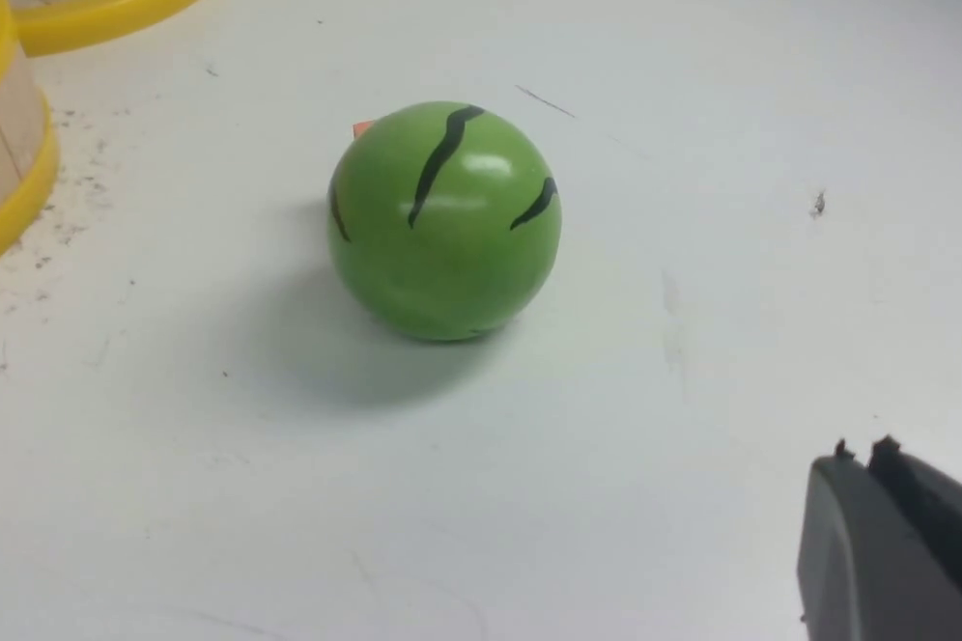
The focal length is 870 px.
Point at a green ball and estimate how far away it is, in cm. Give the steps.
Position in the image: (443, 190)
Edges: (444, 102), (444, 340)
Size in pixels = 340 - 102 = 238 px
True size ≈ 7.4 cm
Depth = focal length * true size / size in pixels = 870 * 7.4 / 238 = 27.1 cm
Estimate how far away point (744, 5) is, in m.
0.50
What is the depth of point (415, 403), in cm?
28.0
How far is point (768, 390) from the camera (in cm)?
28.7
